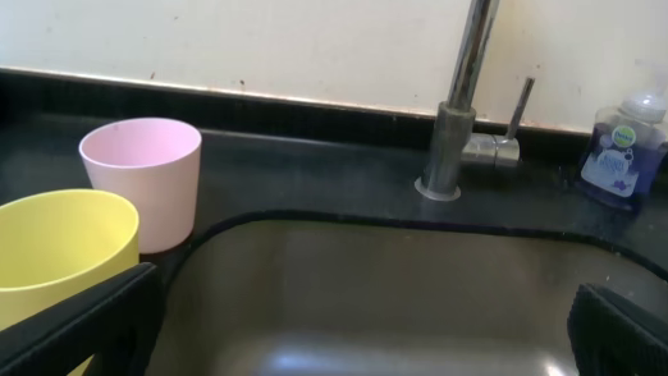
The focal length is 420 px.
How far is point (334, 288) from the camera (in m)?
0.401
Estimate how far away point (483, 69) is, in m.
0.475
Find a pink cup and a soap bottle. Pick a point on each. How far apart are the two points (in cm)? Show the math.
Pink cup: pixel (140, 152), depth ≈ 31.8 cm
Soap bottle: pixel (634, 137), depth ≈ 42.2 cm
Difference across the image ≈ 44.4 cm
Depth difference = 42.2 - 31.8 = 10.4 cm
Straight-line distance = √(difference across the image² + depth difference²) = √(44.4² + 10.4²) = 45.6 cm
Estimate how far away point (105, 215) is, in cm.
24.1
